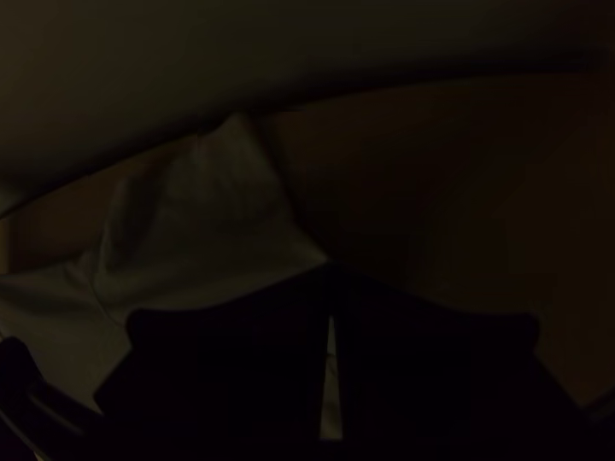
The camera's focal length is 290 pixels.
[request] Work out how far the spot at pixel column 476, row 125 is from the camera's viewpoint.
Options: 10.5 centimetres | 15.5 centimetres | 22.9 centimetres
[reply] 15.5 centimetres
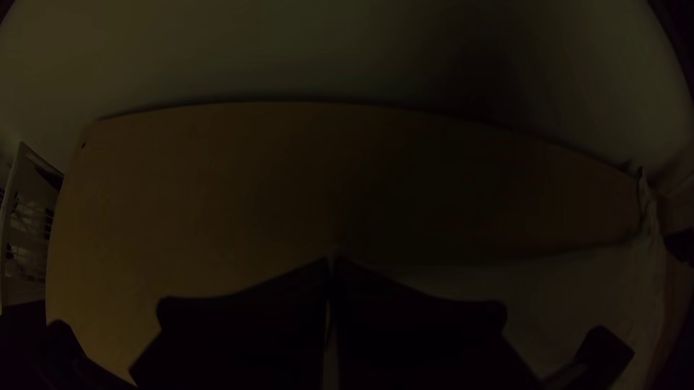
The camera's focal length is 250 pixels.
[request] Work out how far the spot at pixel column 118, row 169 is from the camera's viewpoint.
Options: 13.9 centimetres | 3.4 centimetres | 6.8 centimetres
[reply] 13.9 centimetres
